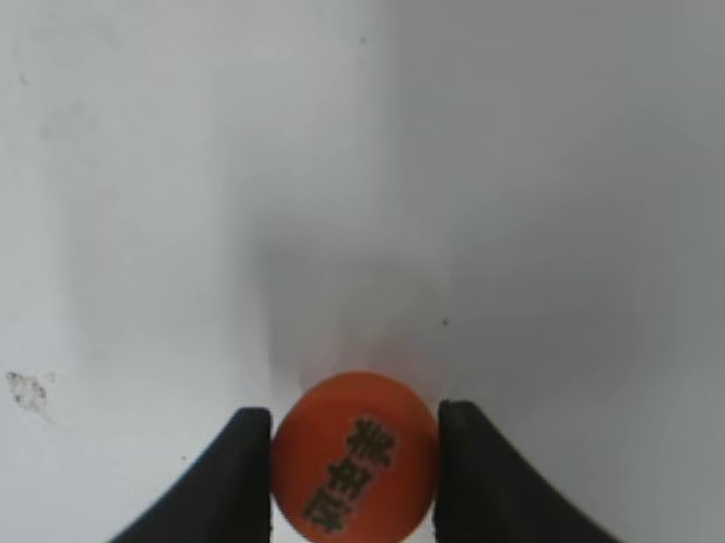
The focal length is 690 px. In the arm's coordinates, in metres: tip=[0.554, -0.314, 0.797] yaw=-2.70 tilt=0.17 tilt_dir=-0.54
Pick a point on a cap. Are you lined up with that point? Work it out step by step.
Cap: pixel (356, 461)
Spot straight below the gripper: (355, 460)
Error right in the image ≈ 0.001 m
Error up in the image ≈ 0.004 m
Image right, in the arm's axes = (cos(yaw), sin(yaw)) = (cos(-2.70), sin(-2.70)) = (-0.904, -0.427)
Image up, in the arm's axes = (-sin(yaw), cos(yaw)) = (0.427, -0.904)
Move = error right · image right + error up · image up = 0.001 · (-0.904, -0.427) + 0.004 · (0.427, -0.904) = (0.001, -0.004) m
Target = tip + move = (0.554, -0.314) + (0.001, -0.004) = (0.555, -0.318) m
Length of the move = √(0.001² + (-0.004)²) = 0.004 m
Lined up (within 0.02 m)? 0.004 < 0.02, so yes
